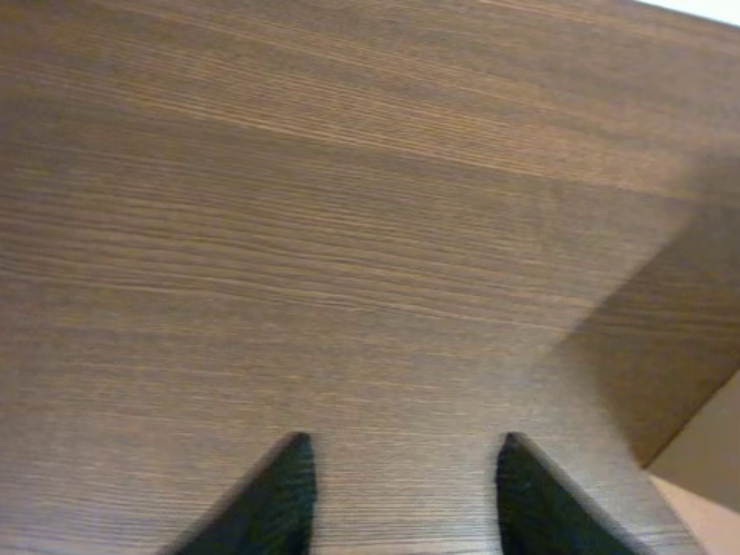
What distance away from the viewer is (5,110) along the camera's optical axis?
0.303 m

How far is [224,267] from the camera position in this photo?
12.19 inches

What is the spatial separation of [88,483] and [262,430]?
97mm

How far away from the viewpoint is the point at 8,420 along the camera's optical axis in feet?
0.947

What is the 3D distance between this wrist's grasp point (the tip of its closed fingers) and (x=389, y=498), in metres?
0.237

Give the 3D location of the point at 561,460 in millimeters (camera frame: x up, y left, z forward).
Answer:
(-123, -129, 325)

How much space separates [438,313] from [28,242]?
9.54 inches

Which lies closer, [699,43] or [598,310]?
[598,310]

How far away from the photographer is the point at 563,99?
0.347m

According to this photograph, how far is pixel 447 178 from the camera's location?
33.2 centimetres

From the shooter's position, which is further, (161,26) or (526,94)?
(526,94)

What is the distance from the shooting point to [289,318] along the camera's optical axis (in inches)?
12.27

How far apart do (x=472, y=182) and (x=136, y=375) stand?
0.238 meters

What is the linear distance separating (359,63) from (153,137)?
5.40 inches

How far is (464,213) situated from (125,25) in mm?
239

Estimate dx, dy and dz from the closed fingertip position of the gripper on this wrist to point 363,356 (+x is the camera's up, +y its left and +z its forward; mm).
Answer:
(-16, 11, 220)

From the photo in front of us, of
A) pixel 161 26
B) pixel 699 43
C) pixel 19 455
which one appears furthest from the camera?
pixel 699 43

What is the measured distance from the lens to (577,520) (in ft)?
0.197

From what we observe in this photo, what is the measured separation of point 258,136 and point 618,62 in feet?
0.875

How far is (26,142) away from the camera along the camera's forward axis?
0.992 ft

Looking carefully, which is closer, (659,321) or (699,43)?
(659,321)

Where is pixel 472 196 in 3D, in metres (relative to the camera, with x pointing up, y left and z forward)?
(0.054, -0.069, 0.333)

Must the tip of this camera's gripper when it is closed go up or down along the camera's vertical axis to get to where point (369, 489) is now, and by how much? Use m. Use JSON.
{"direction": "down", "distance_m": 0.096}

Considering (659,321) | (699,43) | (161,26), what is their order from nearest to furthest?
(161,26) → (659,321) → (699,43)

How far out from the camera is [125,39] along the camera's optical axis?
31.4 centimetres

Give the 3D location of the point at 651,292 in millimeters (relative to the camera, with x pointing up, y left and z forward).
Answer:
(-11, -203, 343)

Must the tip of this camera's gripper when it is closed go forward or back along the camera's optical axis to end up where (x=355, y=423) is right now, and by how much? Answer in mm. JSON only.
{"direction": "forward", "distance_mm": 216}
